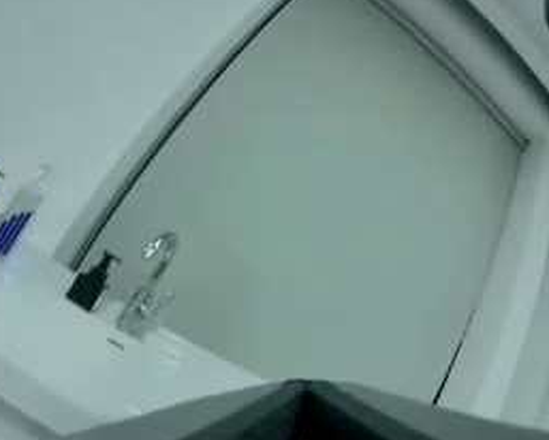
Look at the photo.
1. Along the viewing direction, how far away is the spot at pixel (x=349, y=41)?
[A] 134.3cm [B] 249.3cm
A
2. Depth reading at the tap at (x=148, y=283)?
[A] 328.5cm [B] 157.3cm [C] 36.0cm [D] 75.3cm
D
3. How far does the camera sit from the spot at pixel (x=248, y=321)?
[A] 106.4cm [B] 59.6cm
A
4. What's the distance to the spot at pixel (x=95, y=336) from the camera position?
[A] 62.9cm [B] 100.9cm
A
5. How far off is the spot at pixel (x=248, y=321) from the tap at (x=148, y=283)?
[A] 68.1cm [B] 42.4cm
B
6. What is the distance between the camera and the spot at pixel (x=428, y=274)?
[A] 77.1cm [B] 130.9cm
B
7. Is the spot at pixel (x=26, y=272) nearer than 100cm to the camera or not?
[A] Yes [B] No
A
